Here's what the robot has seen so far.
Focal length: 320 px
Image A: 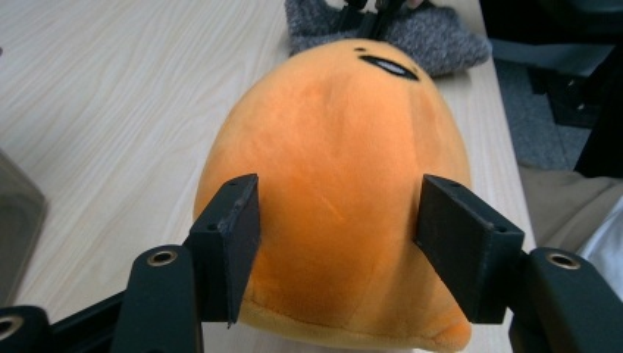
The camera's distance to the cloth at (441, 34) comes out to 11in.
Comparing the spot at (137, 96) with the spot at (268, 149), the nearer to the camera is the spot at (268, 149).
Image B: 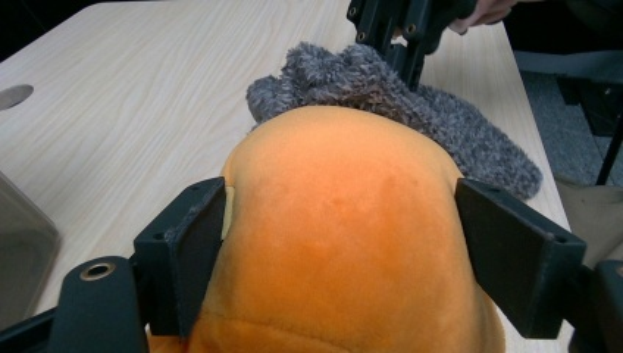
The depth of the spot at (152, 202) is 9in.
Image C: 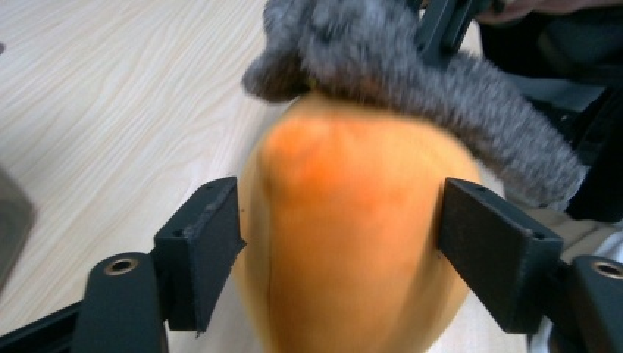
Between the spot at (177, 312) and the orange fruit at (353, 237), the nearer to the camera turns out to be the spot at (177, 312).
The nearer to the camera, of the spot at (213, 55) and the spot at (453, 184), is the spot at (453, 184).
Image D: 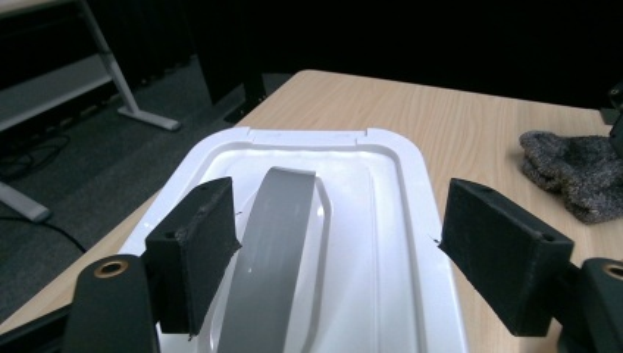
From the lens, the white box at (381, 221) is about 7in away.
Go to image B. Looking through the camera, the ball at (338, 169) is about 3in away.
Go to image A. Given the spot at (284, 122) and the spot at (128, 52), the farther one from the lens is the spot at (128, 52).
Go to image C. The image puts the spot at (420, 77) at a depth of 5in.
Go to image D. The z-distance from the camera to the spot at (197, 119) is 74in.
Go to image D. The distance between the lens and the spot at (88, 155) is 66in.
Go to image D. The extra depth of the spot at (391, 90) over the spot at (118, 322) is 20in.
